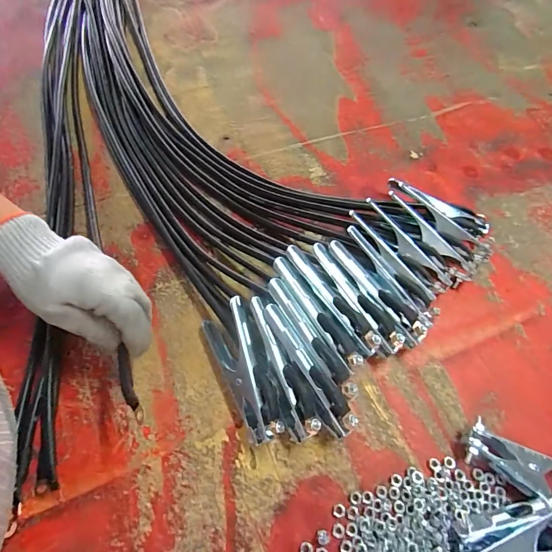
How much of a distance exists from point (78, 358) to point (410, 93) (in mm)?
632

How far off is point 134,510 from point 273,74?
2.106 feet

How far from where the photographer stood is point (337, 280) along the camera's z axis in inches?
15.51

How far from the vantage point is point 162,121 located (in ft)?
1.814

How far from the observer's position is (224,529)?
1.060ft

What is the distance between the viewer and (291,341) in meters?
0.357

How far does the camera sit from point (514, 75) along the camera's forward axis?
0.677 metres

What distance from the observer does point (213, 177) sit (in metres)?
0.513

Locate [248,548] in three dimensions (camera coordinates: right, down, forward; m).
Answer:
(-0.024, 0.234, 0.317)

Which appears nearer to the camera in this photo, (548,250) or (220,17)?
(548,250)

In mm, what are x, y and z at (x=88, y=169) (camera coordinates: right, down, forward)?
(-258, -147, 511)

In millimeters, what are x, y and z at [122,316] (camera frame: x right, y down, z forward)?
(-127, 34, 307)

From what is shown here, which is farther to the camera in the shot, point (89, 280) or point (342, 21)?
point (342, 21)

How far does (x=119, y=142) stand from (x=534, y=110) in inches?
26.54

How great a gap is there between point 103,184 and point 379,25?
604 mm

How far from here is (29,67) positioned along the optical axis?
62.3 centimetres

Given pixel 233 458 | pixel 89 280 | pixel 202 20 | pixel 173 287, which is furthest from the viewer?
pixel 202 20

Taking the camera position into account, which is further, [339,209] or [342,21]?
[342,21]

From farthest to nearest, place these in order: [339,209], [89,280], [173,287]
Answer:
1. [339,209]
2. [173,287]
3. [89,280]

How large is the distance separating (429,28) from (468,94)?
19.3 centimetres

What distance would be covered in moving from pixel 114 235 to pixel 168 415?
0.233m

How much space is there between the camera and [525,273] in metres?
0.466

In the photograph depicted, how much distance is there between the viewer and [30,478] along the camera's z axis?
1.094 ft
